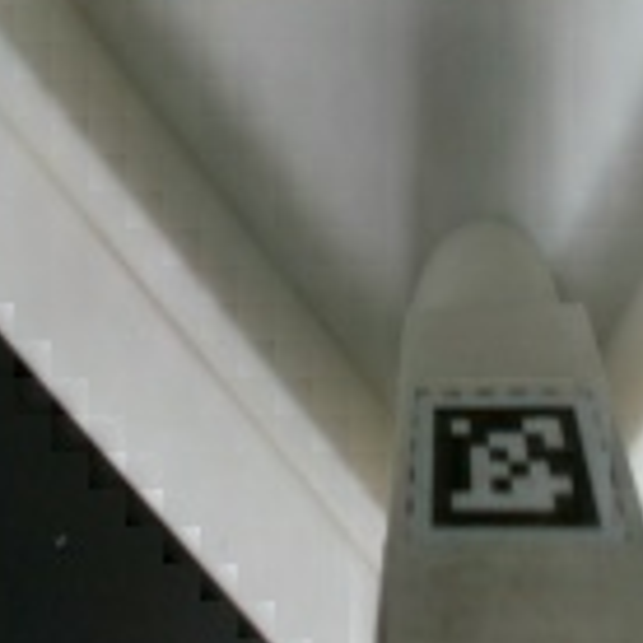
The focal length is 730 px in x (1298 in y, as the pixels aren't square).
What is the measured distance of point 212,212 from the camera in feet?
0.489

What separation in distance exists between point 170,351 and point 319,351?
0.101 feet

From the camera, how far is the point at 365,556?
139 mm

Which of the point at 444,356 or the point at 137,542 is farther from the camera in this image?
the point at 137,542

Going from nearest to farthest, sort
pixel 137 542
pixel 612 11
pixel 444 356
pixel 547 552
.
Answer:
pixel 547 552 < pixel 444 356 < pixel 612 11 < pixel 137 542

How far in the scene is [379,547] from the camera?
0.138 m

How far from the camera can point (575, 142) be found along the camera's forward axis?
14.1 centimetres

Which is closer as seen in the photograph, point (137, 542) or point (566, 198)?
point (566, 198)

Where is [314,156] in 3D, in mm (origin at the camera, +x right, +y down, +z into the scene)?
(-1, -19, 150)

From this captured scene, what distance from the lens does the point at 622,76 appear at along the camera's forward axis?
137 millimetres

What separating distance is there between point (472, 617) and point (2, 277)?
95mm

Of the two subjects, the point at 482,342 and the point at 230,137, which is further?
the point at 230,137

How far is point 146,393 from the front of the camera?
0.137 meters

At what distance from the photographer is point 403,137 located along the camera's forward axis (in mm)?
146

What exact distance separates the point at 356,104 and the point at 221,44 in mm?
27

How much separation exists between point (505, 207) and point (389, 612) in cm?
8.0

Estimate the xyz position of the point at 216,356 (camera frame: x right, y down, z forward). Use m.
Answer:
(-0.019, 0.004, 0.134)

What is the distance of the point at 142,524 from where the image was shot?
17.7cm

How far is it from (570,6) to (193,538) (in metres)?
0.091

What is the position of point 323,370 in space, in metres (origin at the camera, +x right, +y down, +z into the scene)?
(0.000, 0.006, 0.148)

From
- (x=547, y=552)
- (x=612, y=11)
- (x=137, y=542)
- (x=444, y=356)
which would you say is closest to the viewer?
(x=547, y=552)

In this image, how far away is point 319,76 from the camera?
0.146 meters

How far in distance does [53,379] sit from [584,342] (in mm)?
93
